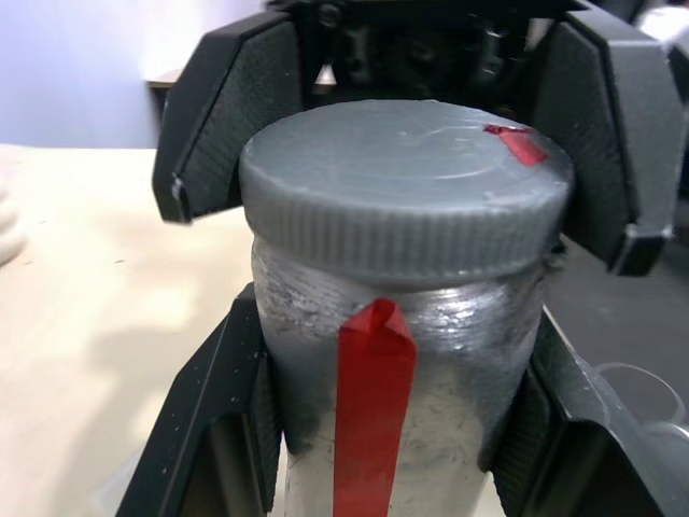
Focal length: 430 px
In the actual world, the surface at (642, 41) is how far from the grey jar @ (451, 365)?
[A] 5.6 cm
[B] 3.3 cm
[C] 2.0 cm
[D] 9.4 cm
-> A
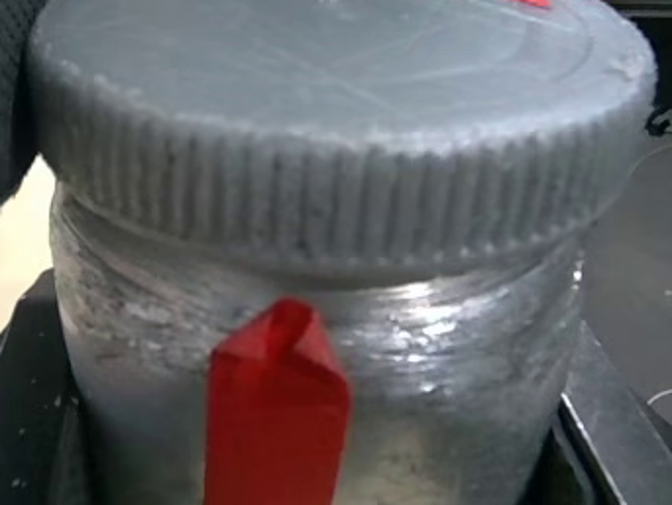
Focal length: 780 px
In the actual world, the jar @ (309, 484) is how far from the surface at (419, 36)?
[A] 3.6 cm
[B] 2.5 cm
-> A
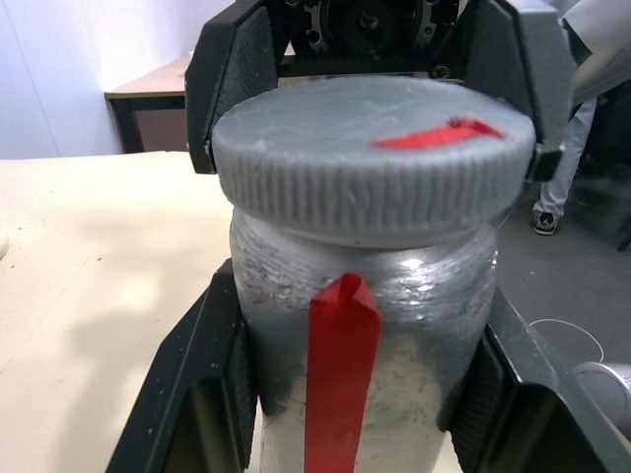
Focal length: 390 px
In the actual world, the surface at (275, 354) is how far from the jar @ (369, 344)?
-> 1.7 cm
